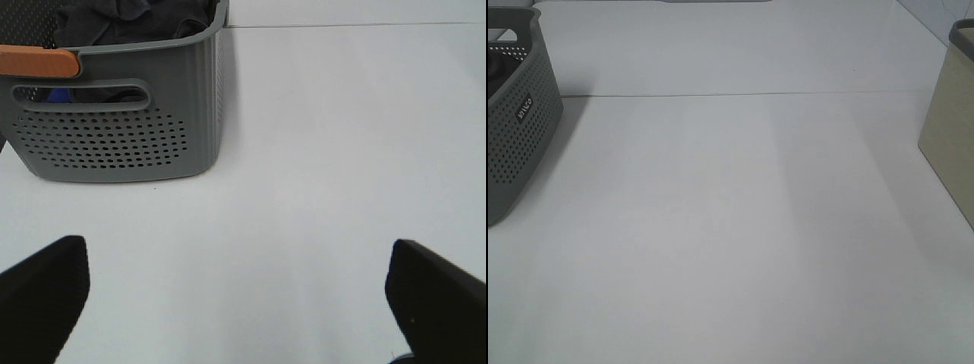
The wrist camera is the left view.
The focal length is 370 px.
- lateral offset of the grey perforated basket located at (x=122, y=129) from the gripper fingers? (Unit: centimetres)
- Left by 11.6 cm
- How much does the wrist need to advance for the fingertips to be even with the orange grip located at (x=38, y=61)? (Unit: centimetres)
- 21.7 cm
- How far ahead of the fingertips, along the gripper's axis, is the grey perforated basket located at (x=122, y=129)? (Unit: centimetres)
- 26.8 cm
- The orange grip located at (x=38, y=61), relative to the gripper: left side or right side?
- Left
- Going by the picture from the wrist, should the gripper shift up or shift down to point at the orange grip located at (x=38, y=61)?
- Up
